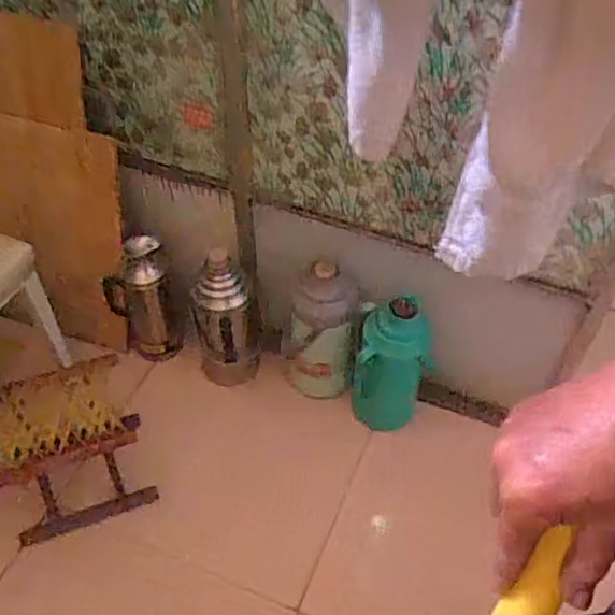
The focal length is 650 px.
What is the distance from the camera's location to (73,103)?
1350mm

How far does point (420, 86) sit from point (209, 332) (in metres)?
0.740

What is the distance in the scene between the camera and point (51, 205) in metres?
1.411

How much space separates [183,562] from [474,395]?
0.777 meters

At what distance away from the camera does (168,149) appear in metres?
1.389

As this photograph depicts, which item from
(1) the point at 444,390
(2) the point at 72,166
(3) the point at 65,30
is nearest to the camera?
(3) the point at 65,30

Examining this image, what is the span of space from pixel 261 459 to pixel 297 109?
842 millimetres

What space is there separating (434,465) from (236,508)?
51.8cm

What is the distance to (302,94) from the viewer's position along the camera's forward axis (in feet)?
3.986

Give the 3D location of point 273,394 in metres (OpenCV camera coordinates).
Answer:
(-0.084, 0.216, 1.624)

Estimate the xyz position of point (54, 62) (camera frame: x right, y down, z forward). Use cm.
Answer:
(-50.0, -48.3, 128.8)

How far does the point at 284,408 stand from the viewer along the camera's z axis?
1.638m

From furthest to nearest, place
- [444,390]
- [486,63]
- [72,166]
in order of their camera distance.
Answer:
[444,390], [72,166], [486,63]

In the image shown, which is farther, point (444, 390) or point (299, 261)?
point (444, 390)

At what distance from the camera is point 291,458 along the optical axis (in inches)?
64.26

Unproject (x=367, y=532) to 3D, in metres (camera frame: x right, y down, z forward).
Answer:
(0.155, 0.586, 1.696)

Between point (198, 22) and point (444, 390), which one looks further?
point (444, 390)

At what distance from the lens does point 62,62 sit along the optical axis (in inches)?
50.75

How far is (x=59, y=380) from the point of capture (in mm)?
1373

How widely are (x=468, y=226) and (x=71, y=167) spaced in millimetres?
1036

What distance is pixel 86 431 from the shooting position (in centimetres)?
130.3

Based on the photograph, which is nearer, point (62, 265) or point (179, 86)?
point (179, 86)

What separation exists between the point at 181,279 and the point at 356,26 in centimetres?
109.6
